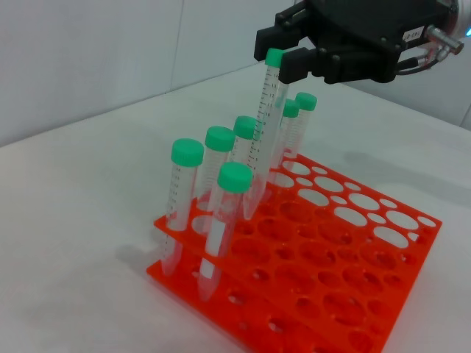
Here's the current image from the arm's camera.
1. Can the hand, opened 2 inches, get around the cap seen at (187, 150)?
yes
2. What depth does the camera see the orange-red rack at?
11.8 inches
3. Checking: how far is the cap seen at (187, 150) from my camera right now?
11.2 inches
